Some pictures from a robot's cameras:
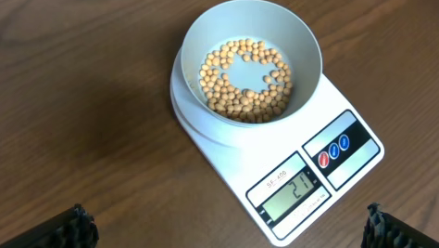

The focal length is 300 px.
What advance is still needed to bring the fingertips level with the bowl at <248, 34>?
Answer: It's 23.7 cm.
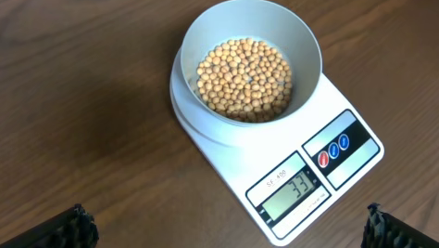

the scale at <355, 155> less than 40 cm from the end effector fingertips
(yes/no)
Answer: Yes
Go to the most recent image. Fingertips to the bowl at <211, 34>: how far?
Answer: The gap is 22.3 cm.
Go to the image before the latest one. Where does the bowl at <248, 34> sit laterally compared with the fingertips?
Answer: My estimate is 1.7 cm to the right.
